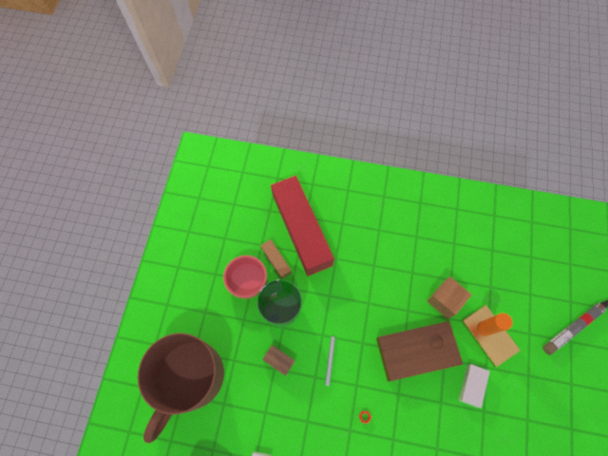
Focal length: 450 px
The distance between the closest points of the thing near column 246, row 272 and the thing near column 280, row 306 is 0.7 cm.
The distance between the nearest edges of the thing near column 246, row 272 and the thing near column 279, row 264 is 1.3 cm.
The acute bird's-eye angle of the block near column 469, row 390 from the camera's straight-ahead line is 22°.
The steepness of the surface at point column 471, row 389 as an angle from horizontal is 0°.
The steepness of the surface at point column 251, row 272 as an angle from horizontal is 0°.
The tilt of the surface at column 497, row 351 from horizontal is 0°.
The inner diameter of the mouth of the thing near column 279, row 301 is 5.2 cm.
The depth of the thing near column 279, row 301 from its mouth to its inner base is 4.9 cm.
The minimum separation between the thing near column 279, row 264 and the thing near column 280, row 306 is 1.6 cm.
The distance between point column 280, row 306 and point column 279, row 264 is 5.5 cm.
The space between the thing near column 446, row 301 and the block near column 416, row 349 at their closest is 0.7 cm.
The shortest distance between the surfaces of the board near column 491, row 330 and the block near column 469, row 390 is 1.3 cm.
